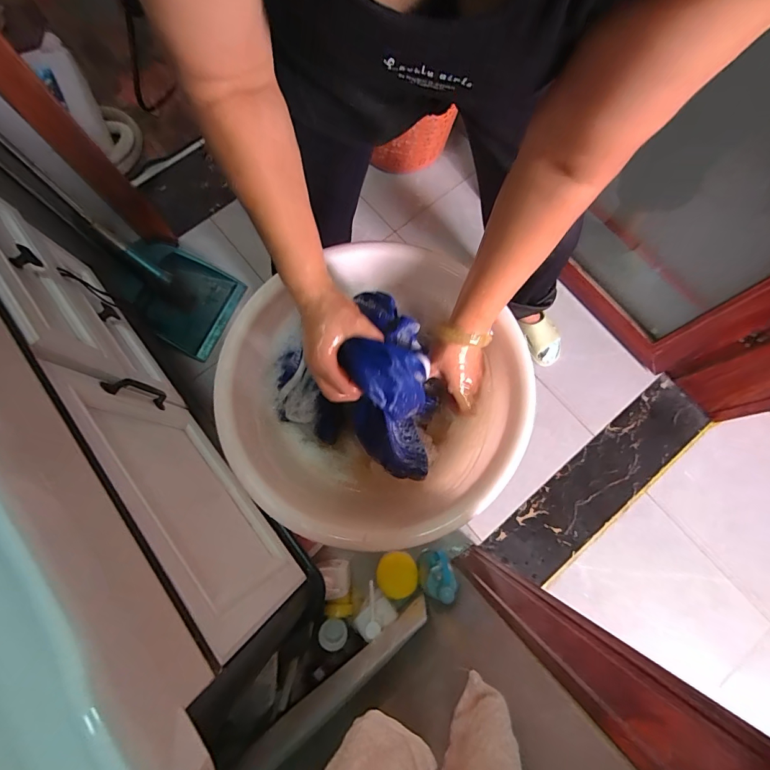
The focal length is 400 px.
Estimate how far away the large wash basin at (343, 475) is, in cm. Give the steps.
Edge pixels: (212, 395), (536, 395)
Real size ≈ 43.2 cm
Size in the image = 536 − 212 = 324 px
Depth = focal length × real size / size in the image = 400 × 43.2 / 324 = 53.3 cm
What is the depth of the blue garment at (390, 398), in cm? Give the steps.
Edge pixels: (379, 292), (393, 476)
Real size ≈ 20.6 cm
Size in the image = √((393 − 379)² + (476 − 292)²) = 185 px
Depth = focal length × real size / size in the image = 400 × 20.6 / 185 = 44.5 cm
